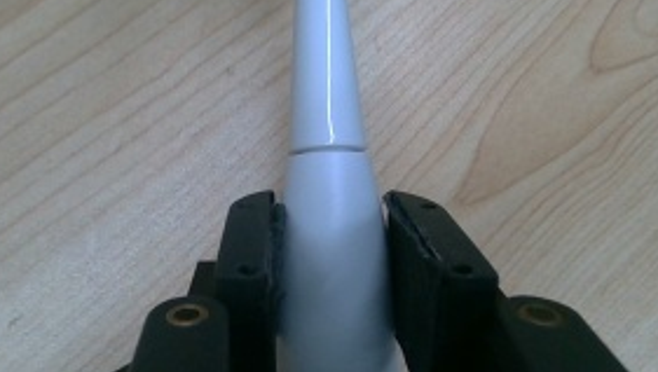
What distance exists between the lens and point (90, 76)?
125 mm

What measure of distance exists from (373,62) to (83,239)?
8.8cm

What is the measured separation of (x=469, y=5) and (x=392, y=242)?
85 millimetres

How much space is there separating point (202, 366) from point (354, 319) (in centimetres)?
3.5

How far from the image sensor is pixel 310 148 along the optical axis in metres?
0.10

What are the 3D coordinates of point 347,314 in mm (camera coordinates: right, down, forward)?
(3, 22, 88)

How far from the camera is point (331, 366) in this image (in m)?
0.09

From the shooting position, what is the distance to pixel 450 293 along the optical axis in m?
0.07

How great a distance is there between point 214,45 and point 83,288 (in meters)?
0.07

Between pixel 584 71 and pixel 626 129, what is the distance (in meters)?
0.02

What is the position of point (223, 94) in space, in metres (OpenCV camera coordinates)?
(-0.027, -0.023, 0.130)

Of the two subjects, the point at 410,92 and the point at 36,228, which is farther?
the point at 410,92

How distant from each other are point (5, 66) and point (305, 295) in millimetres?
97

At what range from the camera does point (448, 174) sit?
138 mm

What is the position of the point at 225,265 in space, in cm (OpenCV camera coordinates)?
(-1.6, 1.2, 7.5)

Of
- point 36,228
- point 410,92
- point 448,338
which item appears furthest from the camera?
point 410,92

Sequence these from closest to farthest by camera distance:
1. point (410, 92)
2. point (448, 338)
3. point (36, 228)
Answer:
point (448, 338) → point (36, 228) → point (410, 92)

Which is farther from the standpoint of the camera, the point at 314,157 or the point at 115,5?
the point at 115,5

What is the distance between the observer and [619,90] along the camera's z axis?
0.15 m

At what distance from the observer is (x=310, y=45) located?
10.1 cm

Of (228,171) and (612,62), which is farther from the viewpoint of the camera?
(612,62)

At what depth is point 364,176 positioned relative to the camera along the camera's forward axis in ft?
0.32

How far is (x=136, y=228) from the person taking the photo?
0.12m
